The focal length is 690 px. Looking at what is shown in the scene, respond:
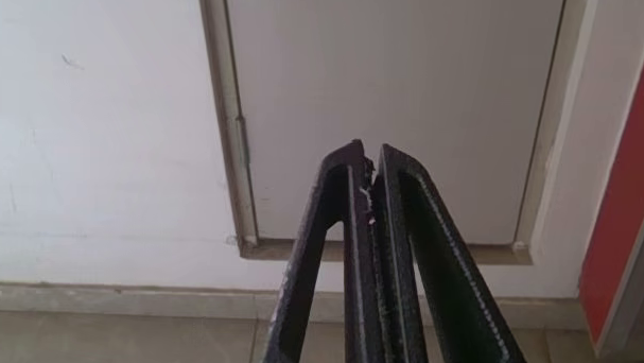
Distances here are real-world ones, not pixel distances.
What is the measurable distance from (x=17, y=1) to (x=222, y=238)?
562 mm

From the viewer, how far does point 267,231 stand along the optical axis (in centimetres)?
138.7

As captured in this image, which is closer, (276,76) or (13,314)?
(276,76)

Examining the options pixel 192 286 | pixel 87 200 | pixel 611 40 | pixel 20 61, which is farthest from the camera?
pixel 192 286

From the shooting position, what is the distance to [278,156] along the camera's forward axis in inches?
49.45

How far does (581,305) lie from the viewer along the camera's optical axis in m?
1.313

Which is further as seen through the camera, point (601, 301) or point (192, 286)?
point (192, 286)

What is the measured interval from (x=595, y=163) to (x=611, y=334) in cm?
29.0

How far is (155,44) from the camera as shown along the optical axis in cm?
108.1

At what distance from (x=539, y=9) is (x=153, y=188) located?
733 millimetres

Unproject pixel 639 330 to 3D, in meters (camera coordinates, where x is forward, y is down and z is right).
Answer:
(1.158, 0.248, 0.526)

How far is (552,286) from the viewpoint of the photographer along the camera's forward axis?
4.538 ft

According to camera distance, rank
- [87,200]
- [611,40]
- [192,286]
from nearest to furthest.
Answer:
[611,40] → [87,200] → [192,286]

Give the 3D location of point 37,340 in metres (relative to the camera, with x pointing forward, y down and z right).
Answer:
(1.480, 0.343, -0.619)

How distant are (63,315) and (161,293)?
0.248 metres

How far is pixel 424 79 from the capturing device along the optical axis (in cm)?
112.5

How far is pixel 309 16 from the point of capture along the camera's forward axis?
1.068 meters

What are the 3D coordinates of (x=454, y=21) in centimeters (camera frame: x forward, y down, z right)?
(105.7, -24.1, 19.8)

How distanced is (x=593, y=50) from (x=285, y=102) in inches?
19.17

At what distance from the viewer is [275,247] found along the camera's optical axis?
1.399 m

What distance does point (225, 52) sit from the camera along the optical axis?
3.682ft

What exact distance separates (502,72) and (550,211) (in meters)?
0.294

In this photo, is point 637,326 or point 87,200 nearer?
point 637,326
